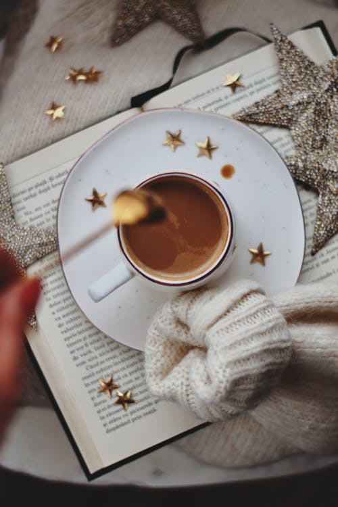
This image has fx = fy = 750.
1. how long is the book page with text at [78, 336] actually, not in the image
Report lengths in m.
Roughly 0.207 m at its longest.
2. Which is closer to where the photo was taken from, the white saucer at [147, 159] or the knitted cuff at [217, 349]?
The knitted cuff is nearer the lens.
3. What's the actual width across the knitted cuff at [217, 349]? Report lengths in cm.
About 8.2 cm.
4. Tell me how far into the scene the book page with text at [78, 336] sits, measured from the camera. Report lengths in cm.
Looks like 49.2 cm.
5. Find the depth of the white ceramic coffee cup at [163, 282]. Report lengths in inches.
About 16.9 in from the camera.
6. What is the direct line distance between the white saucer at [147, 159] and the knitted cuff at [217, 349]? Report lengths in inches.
I get 5.5 in.
